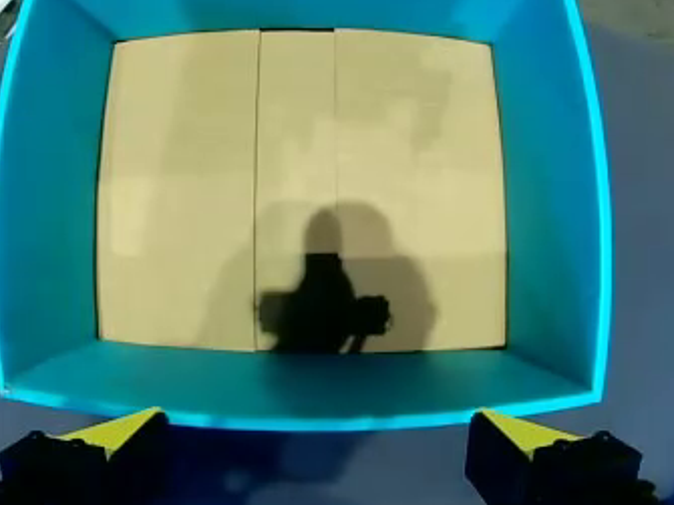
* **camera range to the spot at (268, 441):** 0.34 meters
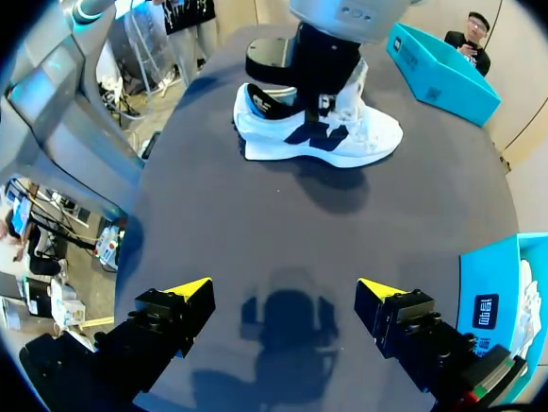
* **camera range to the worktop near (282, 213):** 0.30 meters
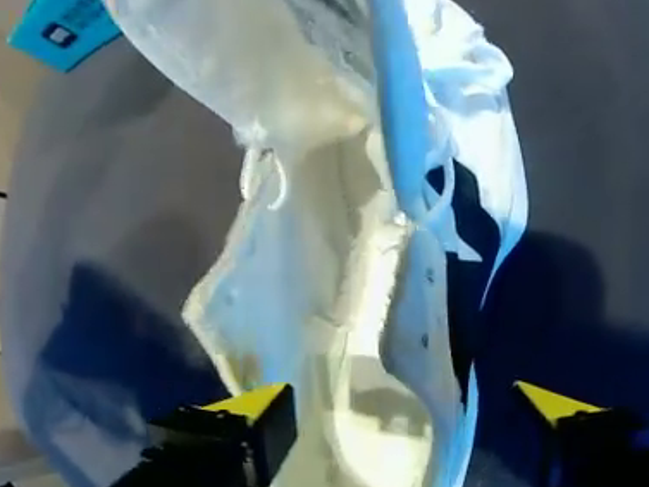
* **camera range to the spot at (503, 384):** 0.16 meters
